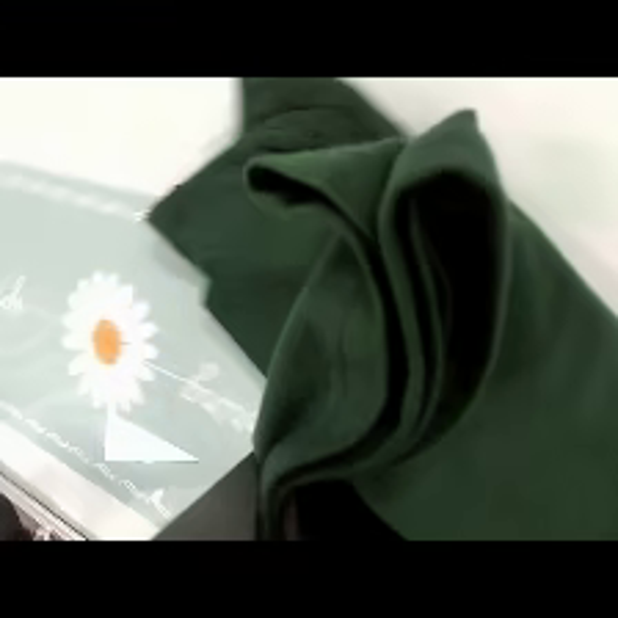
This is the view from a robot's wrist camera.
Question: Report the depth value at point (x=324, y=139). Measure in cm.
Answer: Approx. 39.2 centimetres

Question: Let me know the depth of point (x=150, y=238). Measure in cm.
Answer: Approx. 51.2 centimetres

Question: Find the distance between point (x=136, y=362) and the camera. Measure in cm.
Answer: Approx. 54.1 centimetres

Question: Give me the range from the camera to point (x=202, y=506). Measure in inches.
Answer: Approx. 5.8 inches

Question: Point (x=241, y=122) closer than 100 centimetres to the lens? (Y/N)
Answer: Y

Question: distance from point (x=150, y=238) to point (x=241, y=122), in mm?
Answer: Approx. 131 millimetres

